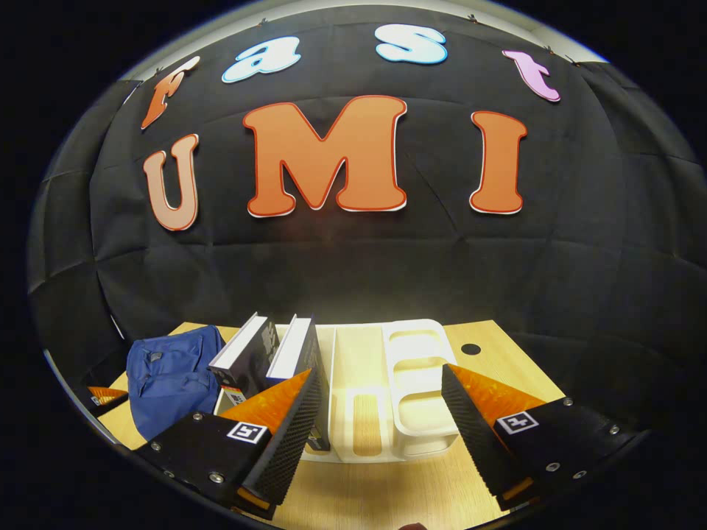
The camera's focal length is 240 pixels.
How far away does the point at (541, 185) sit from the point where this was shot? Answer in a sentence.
The point at (541, 185) lies at roughly 17.6 inches from the camera.

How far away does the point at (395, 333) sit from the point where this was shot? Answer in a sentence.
The point at (395, 333) lies at roughly 14.8 inches from the camera.

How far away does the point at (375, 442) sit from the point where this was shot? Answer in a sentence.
The point at (375, 442) lies at roughly 11.5 inches from the camera.

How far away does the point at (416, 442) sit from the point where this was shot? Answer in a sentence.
The point at (416, 442) lies at roughly 8.4 inches from the camera.

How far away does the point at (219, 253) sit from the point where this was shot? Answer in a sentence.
The point at (219, 253) lies at roughly 22.6 inches from the camera.

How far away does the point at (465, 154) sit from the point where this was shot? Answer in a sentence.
The point at (465, 154) lies at roughly 17.0 inches from the camera.

